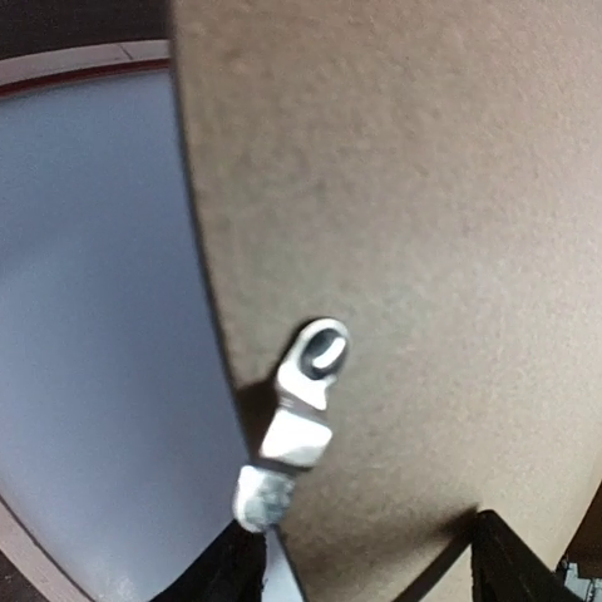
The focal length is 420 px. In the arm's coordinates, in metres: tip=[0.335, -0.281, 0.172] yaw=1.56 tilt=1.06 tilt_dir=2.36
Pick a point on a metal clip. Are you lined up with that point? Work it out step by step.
Metal clip: pixel (301, 394)
Going straight down, the gripper lands at: (368, 532)
Gap right in the image ≈ -0.040 m
Gap up in the image ≈ 0.032 m
Image right, in the arm's axes = (cos(yaw), sin(yaw)) = (cos(1.56), sin(1.56)) = (0.011, 1.000)
Image up, in the arm's axes = (-sin(yaw), cos(yaw)) = (-1.000, 0.011)
Move = gap right × image right + gap up × image up = -0.040 × (0.011, 1.000) + 0.032 × (-1.000, 0.011) = (-0.032, -0.040) m
New position = tip + move = (0.335, -0.281) + (-0.032, -0.040) = (0.303, -0.321) m
Distance to move = √((-0.032)² + (-0.040)²) = 0.051 m
Lined up (within 0.02 m)? 0.051 ≥ 0.02, so no
